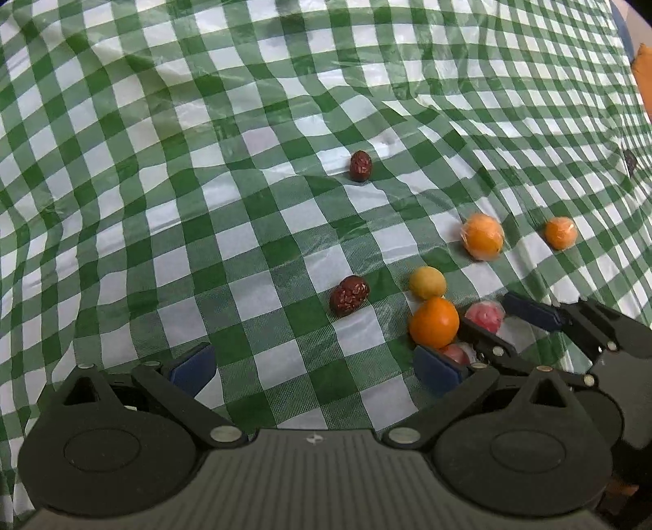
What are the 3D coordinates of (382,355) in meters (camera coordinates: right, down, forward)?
(0.046, 0.058, 0.203)

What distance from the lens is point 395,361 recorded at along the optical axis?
0.657ft

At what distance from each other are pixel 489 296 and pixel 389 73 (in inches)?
12.09

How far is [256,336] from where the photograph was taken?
21.1 cm

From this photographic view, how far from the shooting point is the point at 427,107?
0.330 m

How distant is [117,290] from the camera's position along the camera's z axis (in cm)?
22.3

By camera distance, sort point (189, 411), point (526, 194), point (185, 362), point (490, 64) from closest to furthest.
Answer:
1. point (189, 411)
2. point (185, 362)
3. point (526, 194)
4. point (490, 64)

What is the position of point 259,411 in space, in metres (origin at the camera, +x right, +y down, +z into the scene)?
(-0.038, 0.094, 0.185)

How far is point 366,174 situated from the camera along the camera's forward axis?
27.4 cm

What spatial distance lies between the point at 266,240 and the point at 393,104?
24.0 cm

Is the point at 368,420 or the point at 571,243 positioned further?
the point at 571,243

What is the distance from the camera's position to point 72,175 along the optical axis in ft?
0.826

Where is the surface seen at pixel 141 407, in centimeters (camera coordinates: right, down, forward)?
(-5.8, 4.5, 8.1)

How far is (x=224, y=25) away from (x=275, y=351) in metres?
0.342

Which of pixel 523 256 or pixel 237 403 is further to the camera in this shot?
pixel 523 256

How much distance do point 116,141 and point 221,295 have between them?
0.223 meters

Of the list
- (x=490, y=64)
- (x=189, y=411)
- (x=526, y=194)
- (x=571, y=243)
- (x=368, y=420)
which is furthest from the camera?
(x=490, y=64)

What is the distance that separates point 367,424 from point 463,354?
0.080 meters

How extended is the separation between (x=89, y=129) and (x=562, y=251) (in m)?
0.530

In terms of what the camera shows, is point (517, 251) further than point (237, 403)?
Yes

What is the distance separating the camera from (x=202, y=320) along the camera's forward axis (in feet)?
0.708

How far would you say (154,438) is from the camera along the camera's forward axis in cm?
5.1

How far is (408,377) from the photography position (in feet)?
0.637
